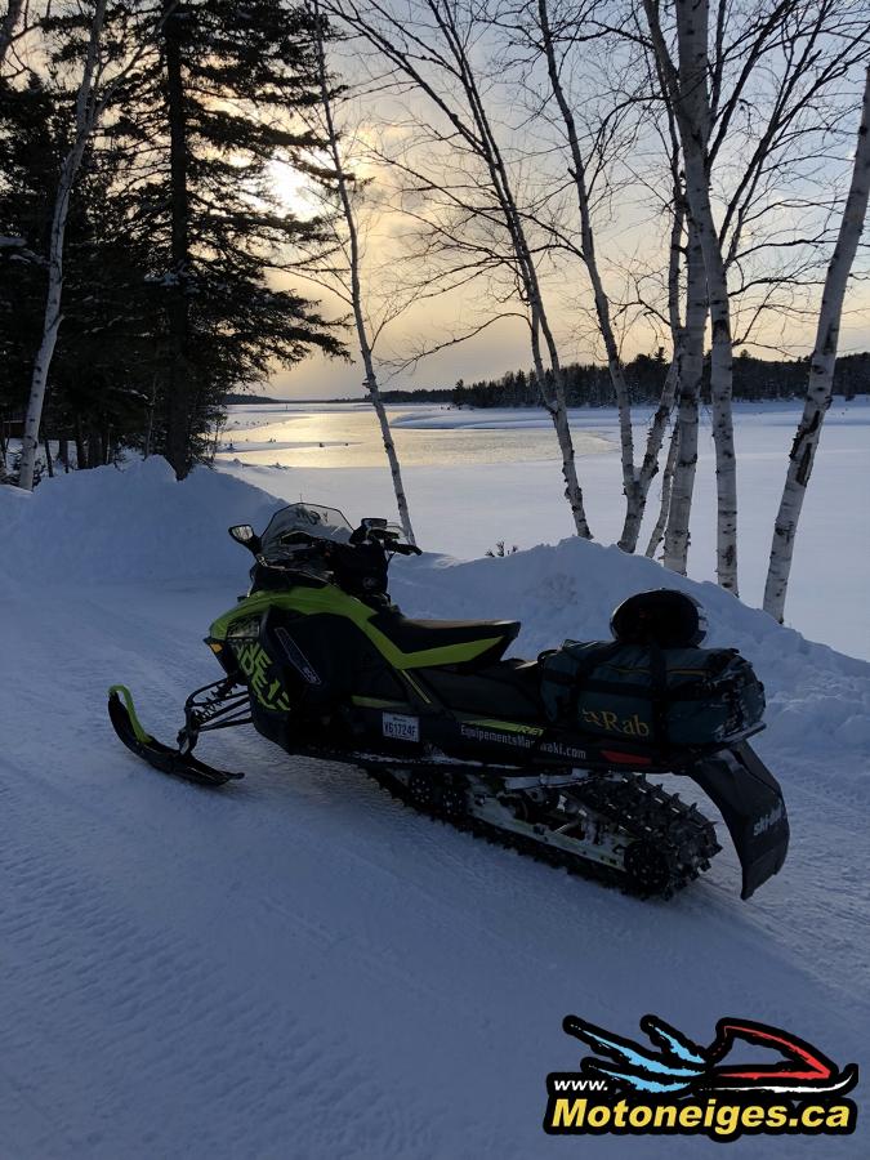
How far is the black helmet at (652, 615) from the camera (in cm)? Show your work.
Endpoints: (611, 617), (706, 630)
Real size ≈ 32.8 cm
Size in pixels = √((706 − 611)² + (630 − 617)²) = 96 px
Focal length ≈ 790 px
Distance from the camera = focal length × real size / size in pixels = 790 × 32.8 / 96 = 269.9 cm
